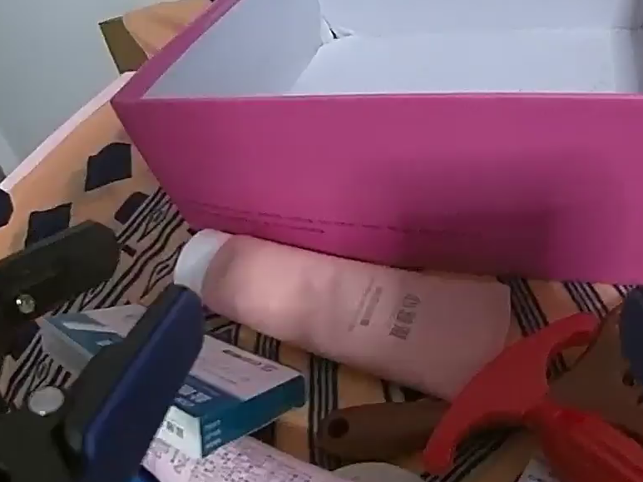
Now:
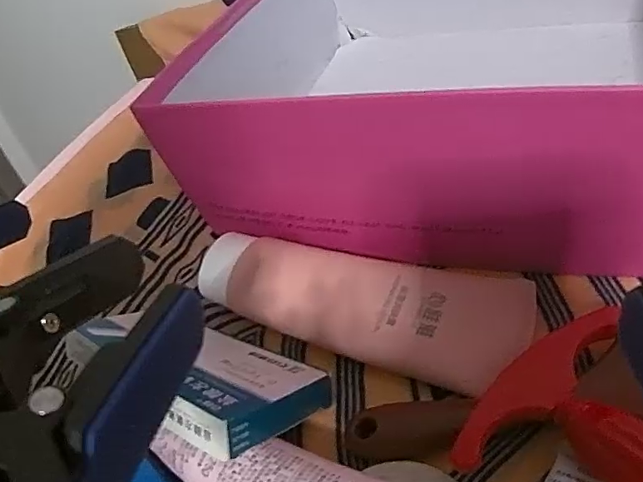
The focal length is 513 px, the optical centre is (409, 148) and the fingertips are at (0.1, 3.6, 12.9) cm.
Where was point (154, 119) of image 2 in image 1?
[134, 113]
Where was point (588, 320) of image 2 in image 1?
[562, 325]
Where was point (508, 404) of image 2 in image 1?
[481, 408]
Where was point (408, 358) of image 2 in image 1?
[381, 359]
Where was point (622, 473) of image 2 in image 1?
[594, 479]
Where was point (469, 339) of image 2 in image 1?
[442, 341]
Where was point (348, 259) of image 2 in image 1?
[323, 258]
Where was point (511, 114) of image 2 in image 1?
[489, 118]
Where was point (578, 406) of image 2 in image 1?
[551, 412]
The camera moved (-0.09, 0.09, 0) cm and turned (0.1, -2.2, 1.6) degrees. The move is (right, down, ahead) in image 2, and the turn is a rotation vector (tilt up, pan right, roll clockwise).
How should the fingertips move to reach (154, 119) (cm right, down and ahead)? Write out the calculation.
Match in image 1: (134, 113)
Lens distortion: too large to triangulate
Estimated depth ≈ 24.3 cm
Right of the camera ≈ -13.2 cm
Down from the camera ≈ -1.5 cm
Offset = (right, down, depth) − fingertips = (-13.2, -1.5, 24.3) − (0.1, 3.6, 12.9) = (-13.3, -5.1, 11.4) cm
Is that point where the fingertips would close? no
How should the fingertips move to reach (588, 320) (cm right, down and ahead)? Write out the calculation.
Match in image 1: (562, 325)
Lens distortion: too large to triangulate
Estimated depth ≈ 18.0 cm
Right of the camera ≈ 6.9 cm
Down from the camera ≈ 6.6 cm
Offset = (right, down, depth) − fingertips = (6.9, 6.6, 18.0) − (0.1, 3.6, 12.9) = (6.8, 3.0, 5.1) cm
Is that point where the fingertips would close? no
